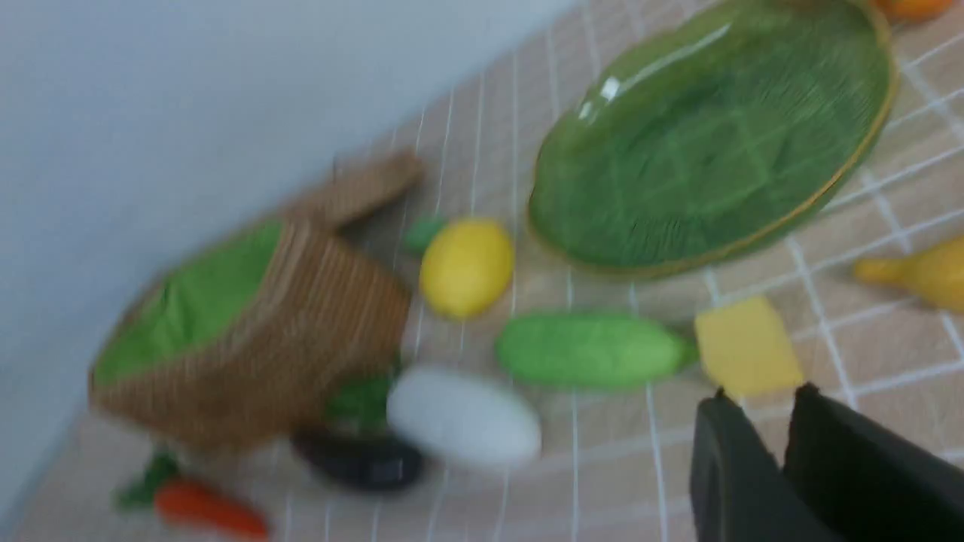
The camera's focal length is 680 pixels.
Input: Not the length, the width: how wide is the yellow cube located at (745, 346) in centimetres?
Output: about 4.3 cm
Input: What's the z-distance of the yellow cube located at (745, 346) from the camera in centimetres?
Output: about 33.4 cm
